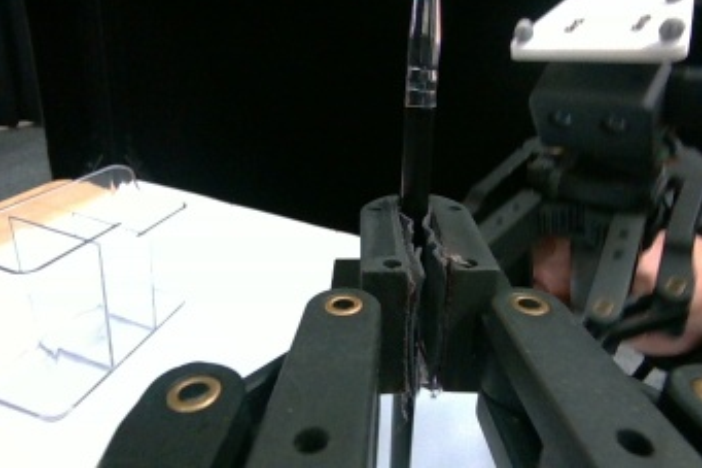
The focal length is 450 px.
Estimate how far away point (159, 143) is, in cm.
123.8
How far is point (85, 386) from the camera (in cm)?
26.9
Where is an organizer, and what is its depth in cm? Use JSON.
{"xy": [66, 297], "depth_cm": 23.6}
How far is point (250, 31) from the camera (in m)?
1.037
